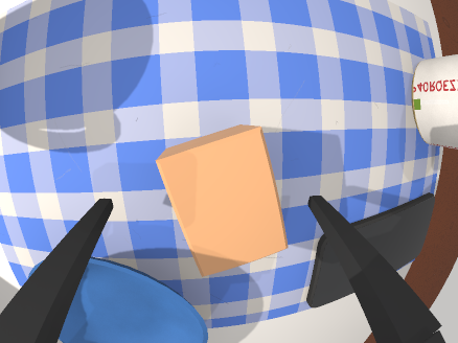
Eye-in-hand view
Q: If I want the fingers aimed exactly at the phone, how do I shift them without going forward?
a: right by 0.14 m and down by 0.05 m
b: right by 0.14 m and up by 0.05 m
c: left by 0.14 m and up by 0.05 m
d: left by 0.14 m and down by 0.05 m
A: a
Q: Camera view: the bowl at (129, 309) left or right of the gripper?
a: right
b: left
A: b
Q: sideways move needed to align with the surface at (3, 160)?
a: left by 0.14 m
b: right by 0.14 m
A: a
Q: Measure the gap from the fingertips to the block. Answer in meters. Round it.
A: 0.02 m
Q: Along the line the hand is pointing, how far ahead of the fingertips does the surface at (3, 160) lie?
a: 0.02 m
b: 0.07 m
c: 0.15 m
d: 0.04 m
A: a
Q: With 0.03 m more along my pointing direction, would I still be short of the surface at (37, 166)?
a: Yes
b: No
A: b
